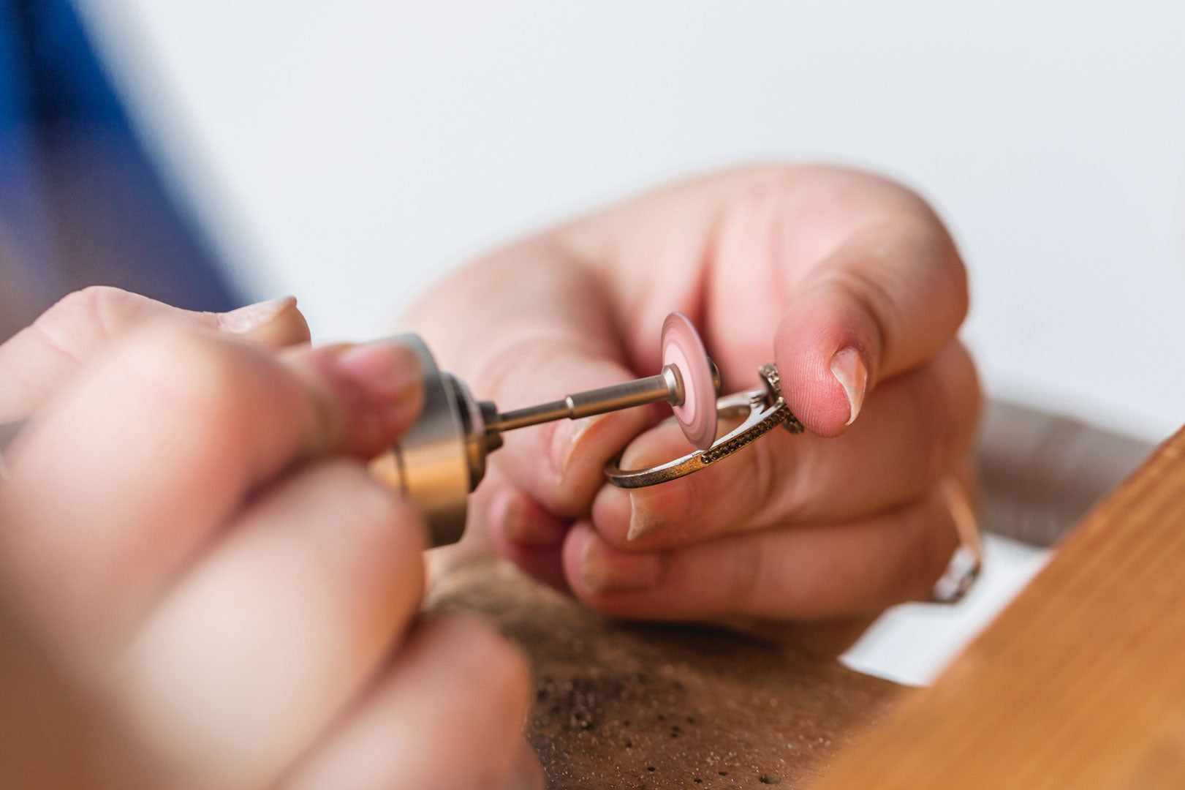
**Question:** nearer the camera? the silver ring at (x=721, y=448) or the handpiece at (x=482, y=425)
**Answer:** the handpiece

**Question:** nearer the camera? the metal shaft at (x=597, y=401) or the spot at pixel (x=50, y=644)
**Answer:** the spot at pixel (x=50, y=644)

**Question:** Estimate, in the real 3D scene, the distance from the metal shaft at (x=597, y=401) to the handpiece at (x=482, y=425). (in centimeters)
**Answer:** 1.9 cm

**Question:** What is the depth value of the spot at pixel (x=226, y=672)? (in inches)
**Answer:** 5.3 in

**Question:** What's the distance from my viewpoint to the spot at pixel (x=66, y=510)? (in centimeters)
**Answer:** 13.3 cm

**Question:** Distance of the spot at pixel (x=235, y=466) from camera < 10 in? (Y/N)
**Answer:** Y

